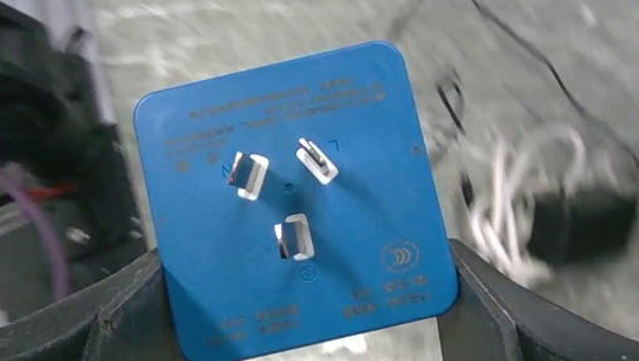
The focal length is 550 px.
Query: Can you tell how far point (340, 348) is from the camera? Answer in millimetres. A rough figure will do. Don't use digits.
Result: Four hundred five millimetres.
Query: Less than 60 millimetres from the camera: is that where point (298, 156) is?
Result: No.
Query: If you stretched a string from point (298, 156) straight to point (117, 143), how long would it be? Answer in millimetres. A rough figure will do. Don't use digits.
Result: Four hundred twenty-one millimetres.
